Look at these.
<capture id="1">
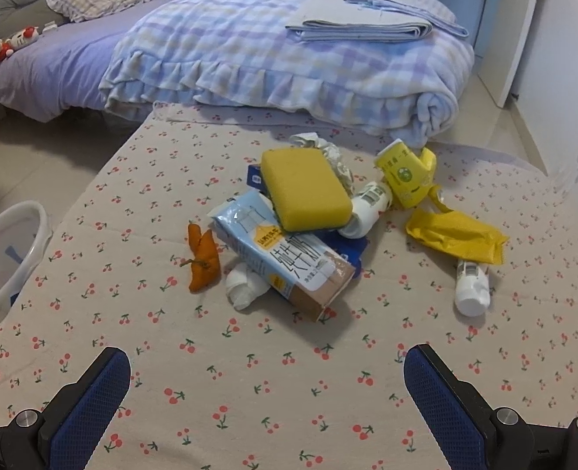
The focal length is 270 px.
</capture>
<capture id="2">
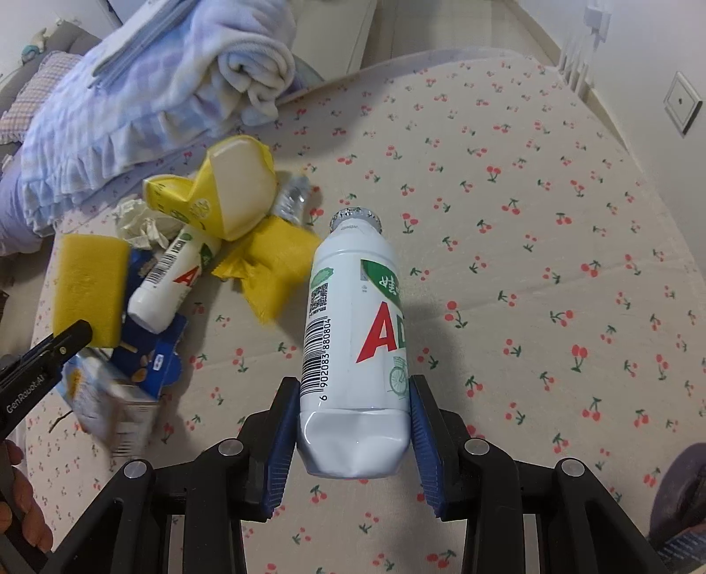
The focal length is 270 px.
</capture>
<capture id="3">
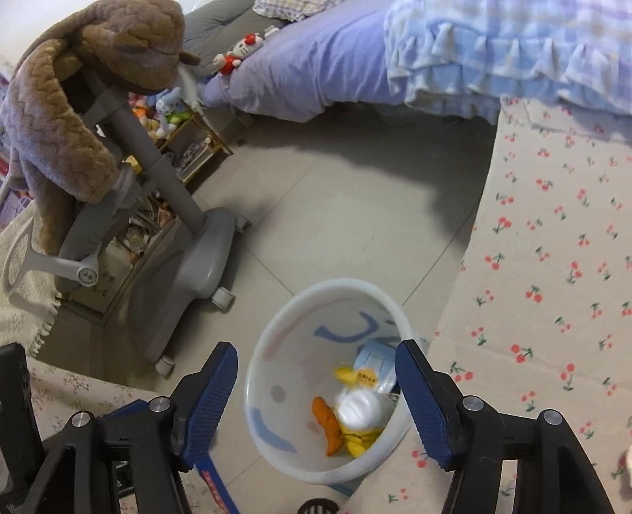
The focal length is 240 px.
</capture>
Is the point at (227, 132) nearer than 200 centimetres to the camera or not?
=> yes
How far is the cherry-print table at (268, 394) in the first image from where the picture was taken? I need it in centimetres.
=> approximately 21.5 centimetres
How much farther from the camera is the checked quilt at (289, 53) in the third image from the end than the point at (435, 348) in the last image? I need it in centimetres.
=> 20.0 centimetres
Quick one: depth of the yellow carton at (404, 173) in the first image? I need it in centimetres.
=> approximately 31.0 centimetres
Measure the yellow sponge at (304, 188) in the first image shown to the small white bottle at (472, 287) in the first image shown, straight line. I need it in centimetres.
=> approximately 19.6 centimetres
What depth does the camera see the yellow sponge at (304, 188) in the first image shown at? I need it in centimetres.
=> approximately 26.1 centimetres
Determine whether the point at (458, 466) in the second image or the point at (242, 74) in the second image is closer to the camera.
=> the point at (458, 466) in the second image
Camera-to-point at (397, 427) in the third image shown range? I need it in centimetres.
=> approximately 18.1 centimetres
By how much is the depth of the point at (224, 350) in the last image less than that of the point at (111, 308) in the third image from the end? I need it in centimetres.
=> 14.4 centimetres
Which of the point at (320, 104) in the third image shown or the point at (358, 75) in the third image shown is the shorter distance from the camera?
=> the point at (358, 75) in the third image shown
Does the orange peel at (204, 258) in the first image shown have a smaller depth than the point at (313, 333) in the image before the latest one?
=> no
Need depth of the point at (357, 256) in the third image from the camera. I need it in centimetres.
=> approximately 71.5 centimetres
